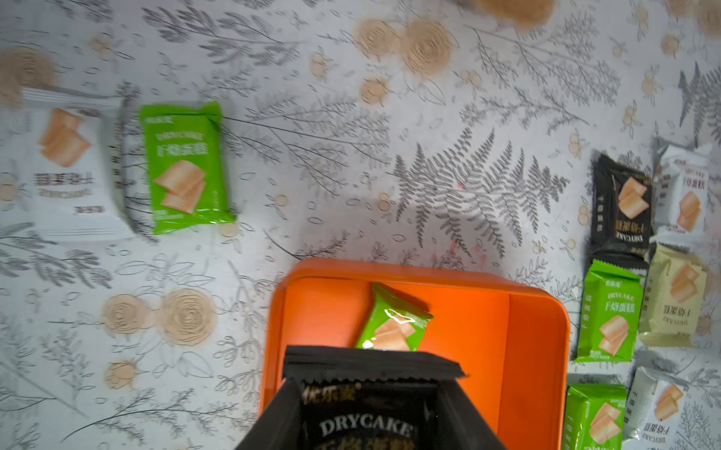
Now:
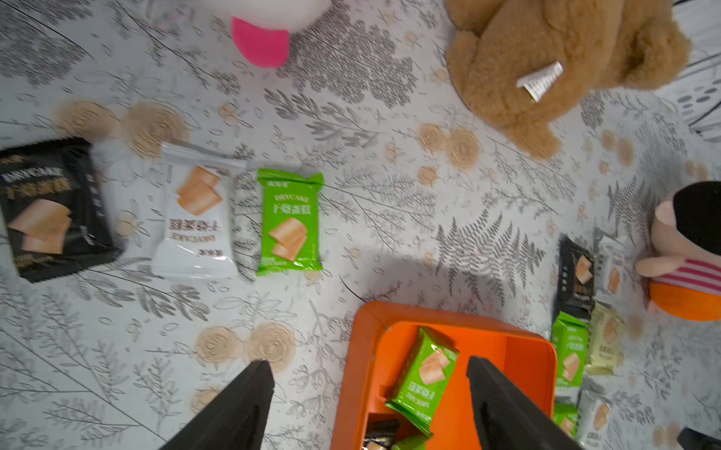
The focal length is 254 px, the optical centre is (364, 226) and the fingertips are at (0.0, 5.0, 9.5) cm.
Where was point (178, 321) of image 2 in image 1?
[79, 290]
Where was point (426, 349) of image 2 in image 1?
[378, 314]
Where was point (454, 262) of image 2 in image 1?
[423, 203]
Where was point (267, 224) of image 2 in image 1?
[152, 171]
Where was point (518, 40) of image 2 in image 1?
out of view
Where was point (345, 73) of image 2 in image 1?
out of view
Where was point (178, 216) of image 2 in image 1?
[45, 170]
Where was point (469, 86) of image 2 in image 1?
out of view
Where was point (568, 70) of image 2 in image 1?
out of view
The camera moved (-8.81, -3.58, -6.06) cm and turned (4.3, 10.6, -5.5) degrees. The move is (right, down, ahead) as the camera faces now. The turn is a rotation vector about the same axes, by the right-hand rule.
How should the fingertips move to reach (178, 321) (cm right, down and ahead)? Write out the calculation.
In image 1: (79, 290)
Lens distortion: small
Corrected for the turn = (79, 290) rotated by (-4.3, -10.6, 5.5) degrees = (-74, 293)
Parallax in x = -74 - 178 = -252 px
Pixels from centre = -74 - 364 = -438 px
Depth = (focal length * move right - pixels from centre * move ahead) / parallax = (254 * (-8.81) - (-438) * (-6.06)) / (-252) = (-2237.74 - 2654.28) / (-252) = -4892.02 / (-252) = 19.4 cm
Right of the camera ≈ -14.3 cm
Down from the camera ≈ 6.9 cm
From the fingertips = (right, down, depth) - fingertips = (-14.3, 6.9, 19.4) - (0.0, 5.0, 9.5) = (-14.3, 1.9, 9.9) cm
If I closed now, would that point be between the fingertips? no
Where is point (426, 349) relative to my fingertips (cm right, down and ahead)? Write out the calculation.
In image 1: (378, 314)
Lens distortion: small
Corrected for the turn = (378, 314) rotated by (-4.3, -10.6, 5.5) degrees = (321, 336)
Parallax in x = 321 - 426 = -105 px
Pixels from centre = 321 - 364 = -43 px
Depth = (focal length * move right - pixels from centre * move ahead) / parallax = (254 * (-8.81) - (-43) * (-6.06)) / (-105) = (-2237.74 - 260.58) / (-105) = -2498.32 / (-105) = 23.8 cm
Right of the camera ≈ 5.8 cm
Down from the camera ≈ 10.8 cm
From the fingertips = (right, down, depth) - fingertips = (5.8, 10.8, 23.8) - (0.0, 5.0, 9.5) = (5.8, 5.8, 14.3) cm
If I closed now, would that point be between the fingertips? no
